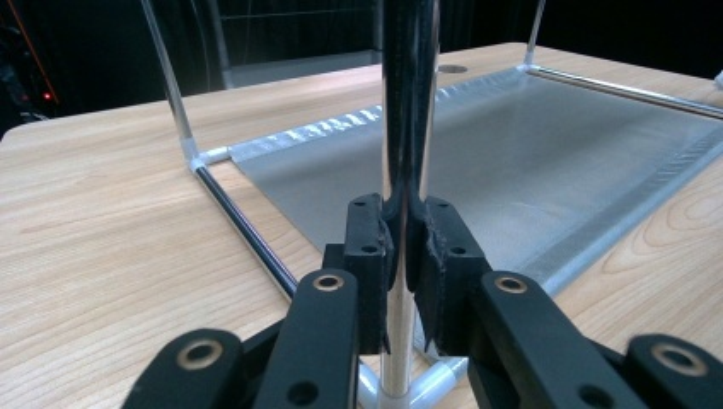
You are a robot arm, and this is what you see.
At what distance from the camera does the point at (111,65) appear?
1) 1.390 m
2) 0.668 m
1
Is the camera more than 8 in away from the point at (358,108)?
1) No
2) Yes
2
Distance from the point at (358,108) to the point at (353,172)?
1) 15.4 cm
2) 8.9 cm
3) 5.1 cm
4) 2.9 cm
1
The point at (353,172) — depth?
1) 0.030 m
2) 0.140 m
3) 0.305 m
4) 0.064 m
3
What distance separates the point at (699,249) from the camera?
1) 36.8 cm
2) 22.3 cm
2
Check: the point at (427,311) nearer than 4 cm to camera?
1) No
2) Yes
1
